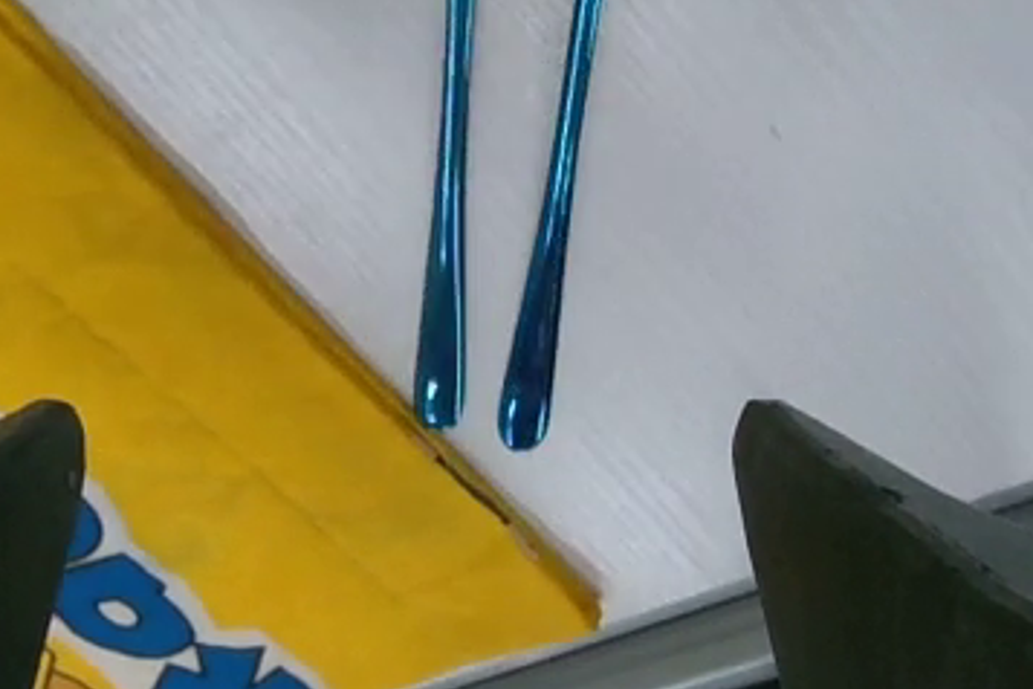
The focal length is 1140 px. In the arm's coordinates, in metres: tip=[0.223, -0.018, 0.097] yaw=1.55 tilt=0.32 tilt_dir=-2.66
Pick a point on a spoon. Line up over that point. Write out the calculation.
Spoon: pixel (458, 76)
Where the gripper would land: (479, 124)
Gap right in the image ≈ -0.003 m
Gap up in the image ≈ 0.011 m
Image right, in the arm's axes = (cos(yaw), sin(yaw)) = (cos(1.55), sin(1.55)) = (0.021, 1.000)
Image up, in the arm's axes = (-sin(yaw), cos(yaw)) = (-1.000, 0.021)
Move = gap right × image right + gap up × image up = -0.003 × (0.021, 1.000) + 0.011 × (-1.000, 0.021) = (-0.011, -0.003) m
New position = tip + move = (0.223, -0.018) + (-0.011, -0.003) = (0.212, -0.021) m
Distance to move = √((-0.011)² + (-0.003)²) = 0.011 m
Lined up before the move (within 0.02 m)? 0.011 < 0.02, so yes
